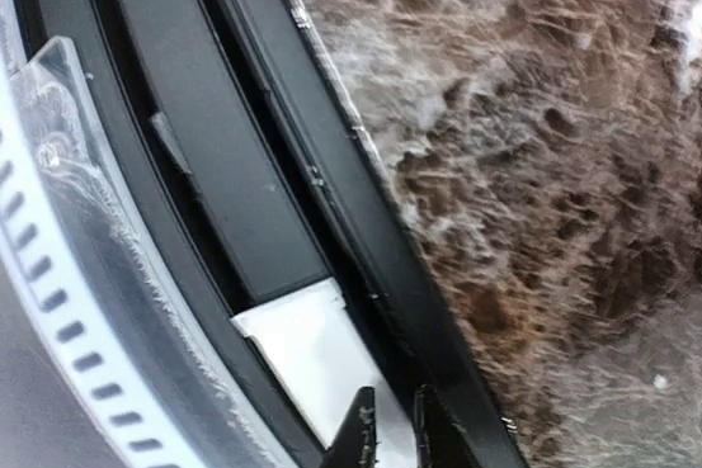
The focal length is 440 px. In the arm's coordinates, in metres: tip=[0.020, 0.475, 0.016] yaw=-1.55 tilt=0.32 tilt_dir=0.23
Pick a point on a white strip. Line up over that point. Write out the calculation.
White strip: pixel (311, 345)
Where the gripper would land: (397, 396)
Offset right in the image ≈ -0.020 m
Offset up in the image ≈ 0.012 m
Image right, in the arm's axes = (cos(yaw), sin(yaw)) = (cos(-1.55), sin(-1.55)) = (0.021, -1.000)
Image up, in the arm's axes = (-sin(yaw), cos(yaw)) = (1.000, 0.021)
Move = offset right × image right + offset up × image up = -0.020 × (0.021, -1.000) + 0.012 × (1.000, 0.021) = (0.012, 0.020) m
Goal = tip + move = (0.020, 0.475) + (0.012, 0.020) = (0.032, 0.495) m
Length of the move = √(0.012² + 0.020²) = 0.023 m
Lined up before the move (within 0.02 m)? 0.023 ≥ 0.02, so no
